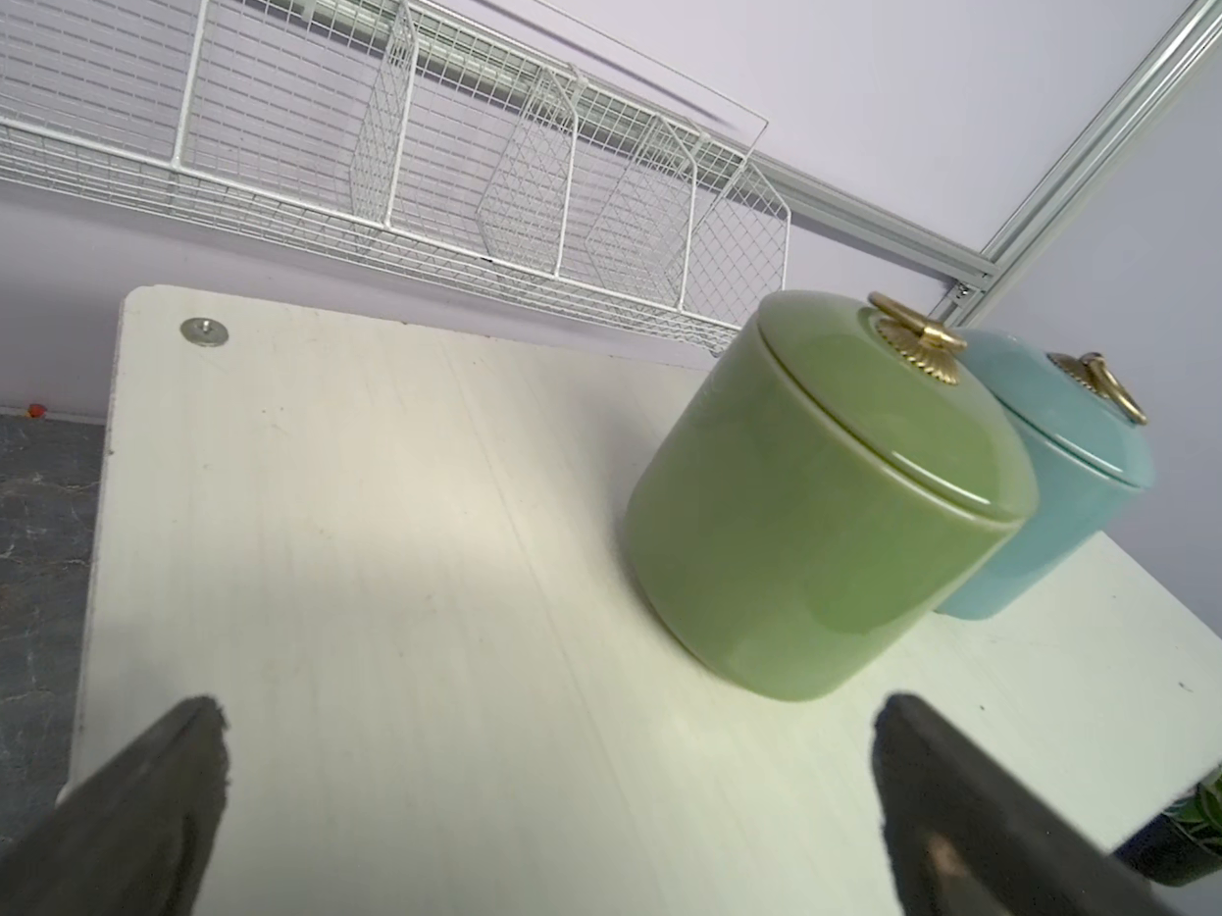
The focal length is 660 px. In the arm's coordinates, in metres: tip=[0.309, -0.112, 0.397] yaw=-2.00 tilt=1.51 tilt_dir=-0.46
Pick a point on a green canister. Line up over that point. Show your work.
Green canister: at (818, 512)
Spot straight below the gripper: (436, 869)
Error right in the image ~ 0.062 m
Error up in the image ~ 0.055 m
Image right, in the arm's axes = (cos(yaw), sin(yaw)) = (cos(-2.00), sin(-2.00)) = (-0.416, -0.909)
Image up, in the arm's axes = (-sin(yaw), cos(yaw)) = (0.909, -0.416)
Move = error right * image right + error up * image up = 0.062 * (-0.416, -0.909) + 0.055 * (0.909, -0.416) = (0.024, -0.079) m
New position = tip + move = (0.309, -0.112) + (0.024, -0.079) = (0.333, -0.191) m
Length of the move = sqrt(0.024**2 + (-0.079)**2) = 0.083 m
Lined up before moving (within 0.02 m)? 0.083 >= 0.02, so no
